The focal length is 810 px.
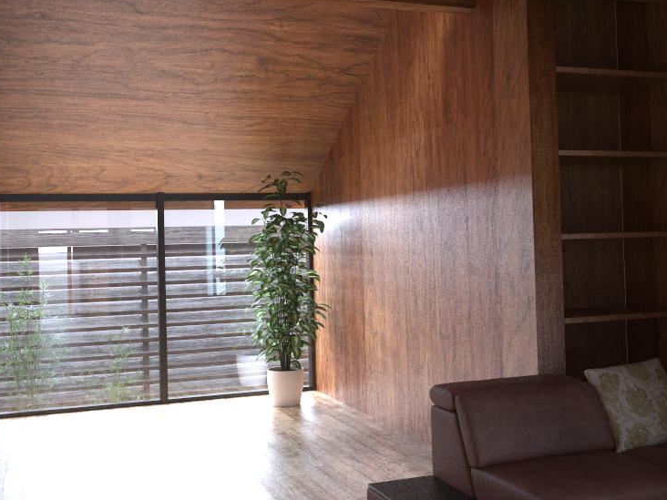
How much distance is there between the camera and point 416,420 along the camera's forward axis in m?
4.73

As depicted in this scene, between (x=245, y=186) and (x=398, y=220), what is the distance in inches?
65.3

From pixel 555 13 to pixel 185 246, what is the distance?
10.5 feet

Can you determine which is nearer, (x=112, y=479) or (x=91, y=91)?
(x=112, y=479)

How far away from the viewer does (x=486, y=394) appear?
313cm

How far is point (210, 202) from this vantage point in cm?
612

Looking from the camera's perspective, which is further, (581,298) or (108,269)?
(108,269)

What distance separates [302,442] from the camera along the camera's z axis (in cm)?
471

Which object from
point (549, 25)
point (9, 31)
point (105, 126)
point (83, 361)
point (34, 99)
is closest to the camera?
point (549, 25)

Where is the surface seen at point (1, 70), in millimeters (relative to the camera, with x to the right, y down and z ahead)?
(-1914, -1034, 4606)

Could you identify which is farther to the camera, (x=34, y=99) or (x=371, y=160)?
(x=371, y=160)

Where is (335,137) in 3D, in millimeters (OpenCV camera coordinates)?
(16, -812, 5831)

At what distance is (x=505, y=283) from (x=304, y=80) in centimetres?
214

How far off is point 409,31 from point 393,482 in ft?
8.60

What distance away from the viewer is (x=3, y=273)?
5.61 m

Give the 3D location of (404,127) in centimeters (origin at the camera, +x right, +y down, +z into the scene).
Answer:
(42, -72, 478)

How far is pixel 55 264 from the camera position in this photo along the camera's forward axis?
5728 millimetres

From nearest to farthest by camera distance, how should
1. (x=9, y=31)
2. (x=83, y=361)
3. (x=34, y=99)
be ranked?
1. (x=9, y=31)
2. (x=34, y=99)
3. (x=83, y=361)

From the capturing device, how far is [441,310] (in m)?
4.41

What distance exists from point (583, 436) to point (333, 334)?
298 cm

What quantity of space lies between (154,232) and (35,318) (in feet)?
3.36

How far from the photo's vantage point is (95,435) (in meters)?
5.00

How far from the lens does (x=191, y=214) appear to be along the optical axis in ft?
19.9
